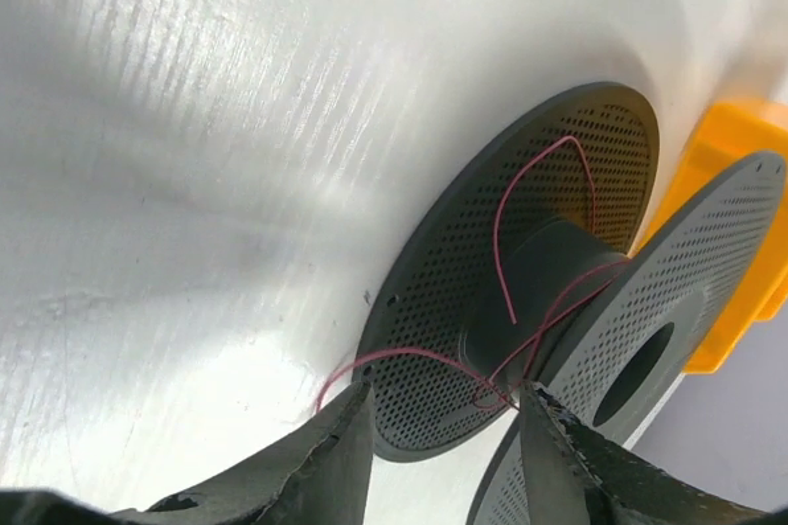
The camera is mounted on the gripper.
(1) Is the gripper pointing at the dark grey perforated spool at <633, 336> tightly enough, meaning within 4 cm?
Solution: no
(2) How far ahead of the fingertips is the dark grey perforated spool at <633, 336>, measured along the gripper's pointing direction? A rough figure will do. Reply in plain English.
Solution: Moving straight along its axis, the tool tip reaches the level of the dark grey perforated spool at <633, 336> after 4 cm.
